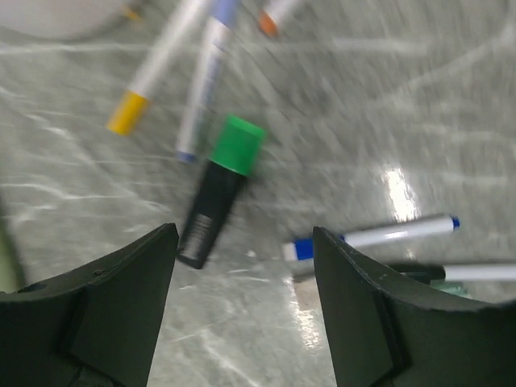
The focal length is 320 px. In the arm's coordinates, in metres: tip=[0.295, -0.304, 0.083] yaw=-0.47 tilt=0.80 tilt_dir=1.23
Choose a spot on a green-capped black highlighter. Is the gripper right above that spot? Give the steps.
Green-capped black highlighter: pixel (228, 169)
Spot straight below the gripper: (263, 212)
Gap right in the image ≈ -0.019 m
Gap up in the image ≈ 0.029 m
Image right, in the arm's axes = (cos(yaw), sin(yaw)) = (cos(-0.47), sin(-0.47)) = (0.892, -0.453)
Image up, in the arm's axes = (-sin(yaw), cos(yaw)) = (0.453, 0.892)
Move = gap right · image right + gap up · image up = -0.019 · (0.892, -0.453) + 0.029 · (0.453, 0.892) = (-0.004, 0.034) m
New position = tip + move = (0.295, -0.304) + (-0.004, 0.034) = (0.291, -0.270) m
Length of the move = √((-0.004)² + 0.034²) = 0.034 m
Lined up (within 0.02 m)? 0.034 ≥ 0.02, so no
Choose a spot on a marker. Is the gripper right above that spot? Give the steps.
Marker: pixel (218, 34)
Spot straight below the gripper: (263, 212)
Gap right in the image ≈ -0.028 m
Gap up in the image ≈ 0.116 m
Image right, in the arm's axes = (cos(yaw), sin(yaw)) = (cos(-0.47), sin(-0.47)) = (0.892, -0.453)
Image up, in the arm's axes = (-sin(yaw), cos(yaw)) = (0.453, 0.892)
Move = gap right · image right + gap up · image up = -0.028 · (0.892, -0.453) + 0.116 · (0.453, 0.892) = (0.028, 0.116) m
New position = tip + move = (0.295, -0.304) + (0.028, 0.116) = (0.323, -0.188) m
Length of the move = √(0.028² + 0.116²) = 0.119 m
Lined up (within 0.02 m)? 0.119 ≥ 0.02, so no
